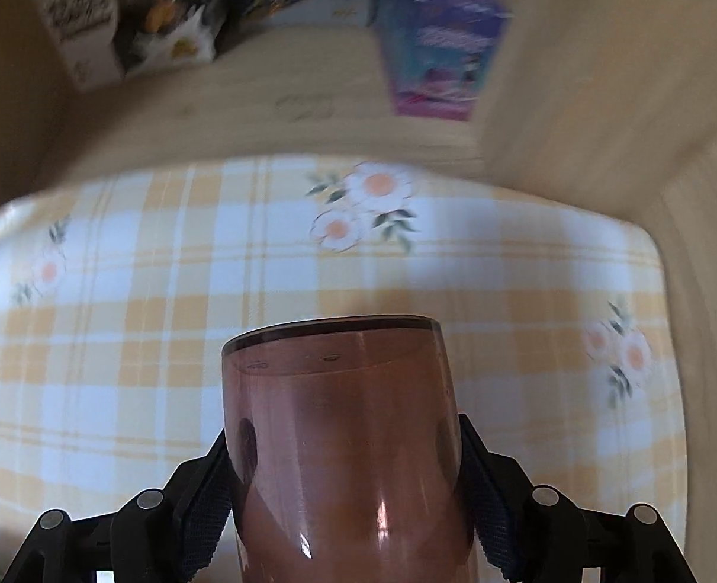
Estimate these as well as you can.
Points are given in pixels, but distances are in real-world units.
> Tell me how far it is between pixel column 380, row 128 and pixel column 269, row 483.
25.7 cm
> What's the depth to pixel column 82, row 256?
17.3 cm
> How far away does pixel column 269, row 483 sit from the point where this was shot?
7.4 cm
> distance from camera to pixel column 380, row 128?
26.3 cm
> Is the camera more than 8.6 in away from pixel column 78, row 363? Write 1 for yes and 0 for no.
0
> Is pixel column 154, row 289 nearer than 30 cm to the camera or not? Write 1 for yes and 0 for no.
1
